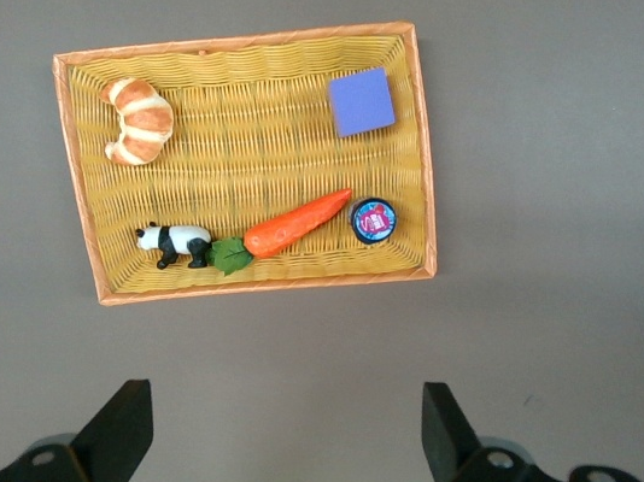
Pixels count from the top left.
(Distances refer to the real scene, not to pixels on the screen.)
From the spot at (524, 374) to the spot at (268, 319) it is 13.6 inches.
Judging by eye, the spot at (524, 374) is 24.5 inches from the camera.
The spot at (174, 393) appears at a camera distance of 24.3 inches.
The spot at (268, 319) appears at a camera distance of 23.8 inches.
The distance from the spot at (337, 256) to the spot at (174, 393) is 11.2 inches.
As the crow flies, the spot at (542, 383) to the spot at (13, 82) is 30.4 inches.
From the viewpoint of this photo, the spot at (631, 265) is 23.7 inches away.
